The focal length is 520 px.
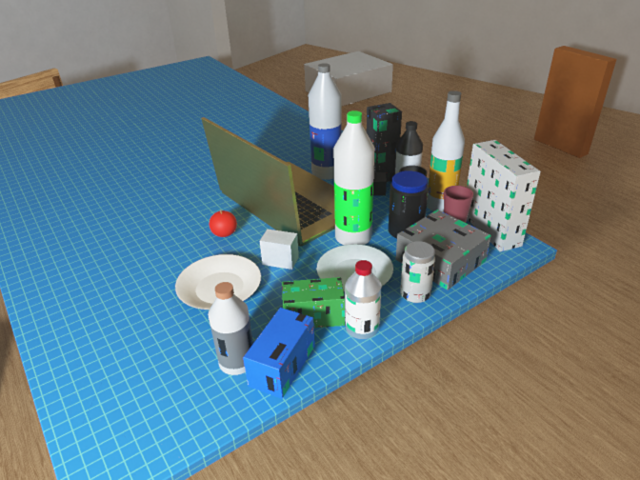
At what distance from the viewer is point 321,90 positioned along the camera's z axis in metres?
1.35

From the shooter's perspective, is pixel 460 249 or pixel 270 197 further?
pixel 270 197

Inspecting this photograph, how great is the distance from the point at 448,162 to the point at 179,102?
3.877 ft

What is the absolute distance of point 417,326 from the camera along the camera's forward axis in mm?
1014

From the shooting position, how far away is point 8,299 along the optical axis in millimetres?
1117

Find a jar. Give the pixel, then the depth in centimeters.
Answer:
(417, 271), 101.3 centimeters

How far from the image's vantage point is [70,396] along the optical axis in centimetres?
90.7

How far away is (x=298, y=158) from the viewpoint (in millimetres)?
1601

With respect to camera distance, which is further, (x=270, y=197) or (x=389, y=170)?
(x=389, y=170)

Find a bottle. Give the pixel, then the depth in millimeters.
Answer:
(363, 302), 936 millimeters

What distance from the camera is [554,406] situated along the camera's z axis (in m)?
1.82

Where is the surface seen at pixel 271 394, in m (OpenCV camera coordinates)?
(-0.082, 0.264, 0.893)

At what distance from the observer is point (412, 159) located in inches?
53.53

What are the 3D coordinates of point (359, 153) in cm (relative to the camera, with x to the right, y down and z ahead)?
(8.3, -18.1, 109.2)

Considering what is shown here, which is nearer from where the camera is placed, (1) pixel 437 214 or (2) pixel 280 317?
(2) pixel 280 317

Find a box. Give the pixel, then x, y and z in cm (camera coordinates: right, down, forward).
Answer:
[384, 136], at (17.1, -27.4, 138.2)

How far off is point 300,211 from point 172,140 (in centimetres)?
64.2

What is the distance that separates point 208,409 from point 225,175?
2.197 feet

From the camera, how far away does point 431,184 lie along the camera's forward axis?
4.294 feet

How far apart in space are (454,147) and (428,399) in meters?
1.01
